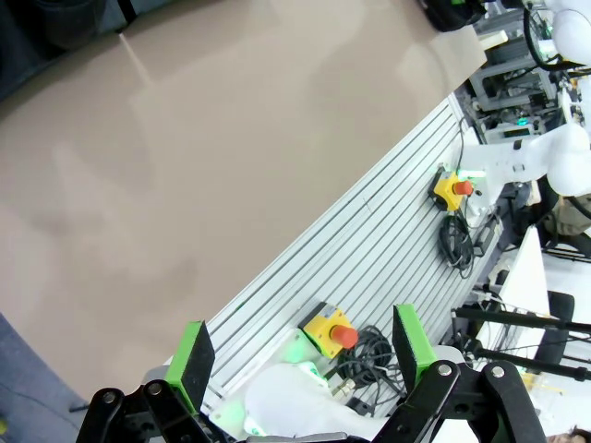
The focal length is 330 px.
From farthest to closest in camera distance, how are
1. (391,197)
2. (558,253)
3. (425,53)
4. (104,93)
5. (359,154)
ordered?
(558,253), (391,197), (425,53), (359,154), (104,93)

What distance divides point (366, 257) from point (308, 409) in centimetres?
35.9

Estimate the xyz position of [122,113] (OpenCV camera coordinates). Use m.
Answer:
(-0.200, -0.130, 0.332)

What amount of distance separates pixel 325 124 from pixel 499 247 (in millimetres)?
2762

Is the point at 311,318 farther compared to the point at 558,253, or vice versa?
the point at 558,253

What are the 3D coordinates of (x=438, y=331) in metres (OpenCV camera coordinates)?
(0.408, 0.304, 0.888)

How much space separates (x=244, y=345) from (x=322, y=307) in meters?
0.17

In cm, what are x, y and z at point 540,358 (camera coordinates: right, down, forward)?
(130.5, 70.6, 136.6)

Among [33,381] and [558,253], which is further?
[558,253]

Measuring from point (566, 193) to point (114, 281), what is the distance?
90.9 cm

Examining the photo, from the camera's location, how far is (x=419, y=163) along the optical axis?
81.5 centimetres

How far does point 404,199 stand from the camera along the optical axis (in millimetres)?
785

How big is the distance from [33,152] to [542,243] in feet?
10.36

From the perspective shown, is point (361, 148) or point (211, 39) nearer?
point (211, 39)

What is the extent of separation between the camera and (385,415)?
0.76m

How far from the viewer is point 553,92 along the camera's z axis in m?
1.71

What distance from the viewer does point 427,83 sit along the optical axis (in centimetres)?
62.5

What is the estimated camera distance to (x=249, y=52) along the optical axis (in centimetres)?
41.3

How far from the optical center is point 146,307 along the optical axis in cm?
35.4

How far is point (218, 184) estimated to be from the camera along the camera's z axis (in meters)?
0.40

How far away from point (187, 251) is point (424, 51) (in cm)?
62.8

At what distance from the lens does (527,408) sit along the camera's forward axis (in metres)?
0.07

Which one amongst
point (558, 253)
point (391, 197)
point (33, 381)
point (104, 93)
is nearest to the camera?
point (104, 93)
